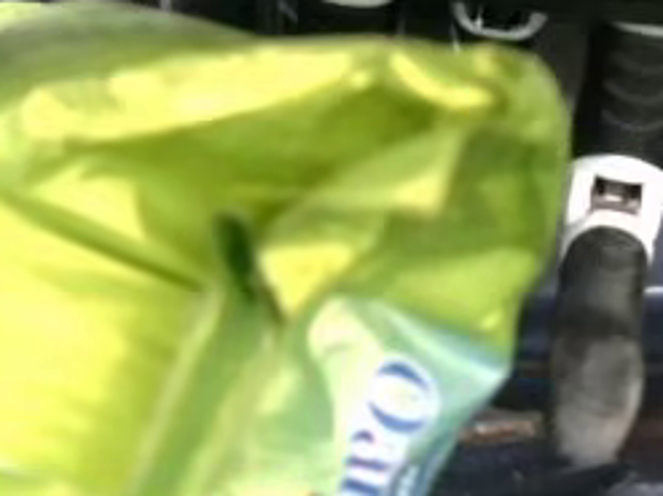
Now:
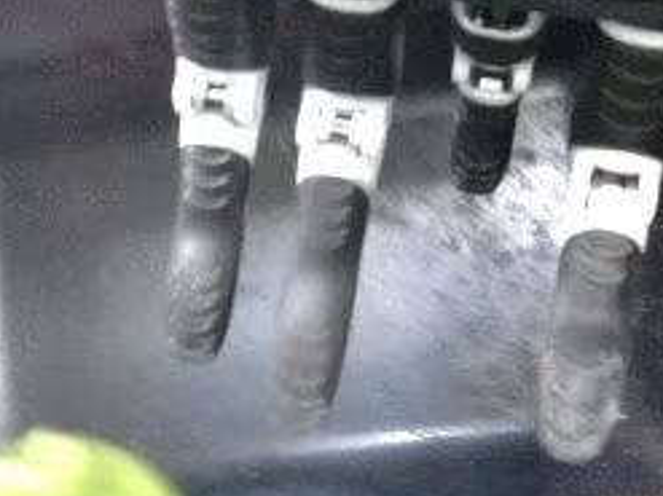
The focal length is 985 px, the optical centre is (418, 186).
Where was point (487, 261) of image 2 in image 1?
out of view
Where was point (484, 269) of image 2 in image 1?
out of view
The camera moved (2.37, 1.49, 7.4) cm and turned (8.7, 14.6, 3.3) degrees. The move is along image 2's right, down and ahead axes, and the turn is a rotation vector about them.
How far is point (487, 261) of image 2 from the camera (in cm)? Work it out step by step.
Match in image 1: out of view, so can't triangulate
Depth by eye ≈ 37.5 cm
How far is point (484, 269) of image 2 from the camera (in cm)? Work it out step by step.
Match in image 1: out of view, so can't triangulate
Depth by eye ≈ 37.4 cm
